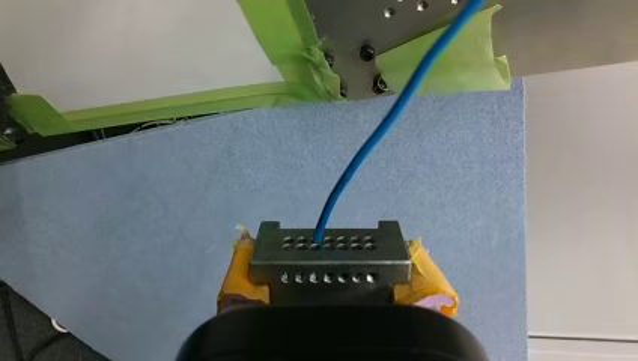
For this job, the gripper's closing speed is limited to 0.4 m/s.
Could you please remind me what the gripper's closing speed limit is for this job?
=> The gripper's closing speed limit is 0.4 m/s.
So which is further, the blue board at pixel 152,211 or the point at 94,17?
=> blue board at pixel 152,211
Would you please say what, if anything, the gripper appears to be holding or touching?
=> A blue cable
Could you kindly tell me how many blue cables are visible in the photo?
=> Just one
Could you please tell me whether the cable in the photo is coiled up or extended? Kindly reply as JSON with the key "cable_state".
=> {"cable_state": "extended"}
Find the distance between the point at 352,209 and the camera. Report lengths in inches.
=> 18.8
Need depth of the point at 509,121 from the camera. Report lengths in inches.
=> 15.0
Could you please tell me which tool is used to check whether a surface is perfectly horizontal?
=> A spirit level
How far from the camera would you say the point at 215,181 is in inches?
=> 17.9
